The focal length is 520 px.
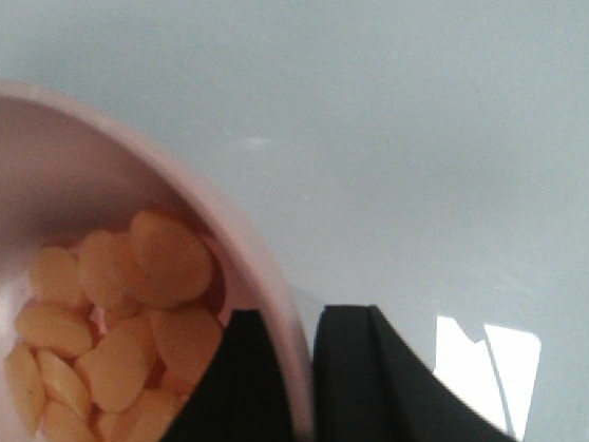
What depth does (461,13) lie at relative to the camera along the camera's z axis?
18.7cm

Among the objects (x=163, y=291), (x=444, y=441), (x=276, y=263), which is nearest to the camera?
(x=444, y=441)

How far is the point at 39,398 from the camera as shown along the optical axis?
0.487 feet

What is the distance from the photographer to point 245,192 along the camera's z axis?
0.660 feet

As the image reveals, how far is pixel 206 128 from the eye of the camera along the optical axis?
0.204 meters

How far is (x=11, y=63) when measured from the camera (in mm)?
219

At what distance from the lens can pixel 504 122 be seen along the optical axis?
7.45 inches

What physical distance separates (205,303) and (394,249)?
83mm

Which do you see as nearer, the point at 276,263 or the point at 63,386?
the point at 63,386

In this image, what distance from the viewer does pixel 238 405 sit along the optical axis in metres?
0.079

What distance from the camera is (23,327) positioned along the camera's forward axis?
148 mm

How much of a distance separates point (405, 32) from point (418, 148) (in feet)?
0.140

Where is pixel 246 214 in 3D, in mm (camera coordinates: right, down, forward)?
(-19, -2, 201)

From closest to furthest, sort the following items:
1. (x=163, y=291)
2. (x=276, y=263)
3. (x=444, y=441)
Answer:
(x=444, y=441)
(x=163, y=291)
(x=276, y=263)

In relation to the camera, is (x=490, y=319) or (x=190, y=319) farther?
(x=490, y=319)

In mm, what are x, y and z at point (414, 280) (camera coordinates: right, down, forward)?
(46, 22, 199)

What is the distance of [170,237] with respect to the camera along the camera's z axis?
0.447 ft

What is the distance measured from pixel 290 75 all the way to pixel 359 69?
0.085ft

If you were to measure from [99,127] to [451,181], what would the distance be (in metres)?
0.137

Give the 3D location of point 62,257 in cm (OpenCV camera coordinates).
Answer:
(-6.6, 1.0, 14.9)

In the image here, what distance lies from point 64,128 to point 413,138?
0.397 ft

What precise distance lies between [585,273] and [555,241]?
0.016 m
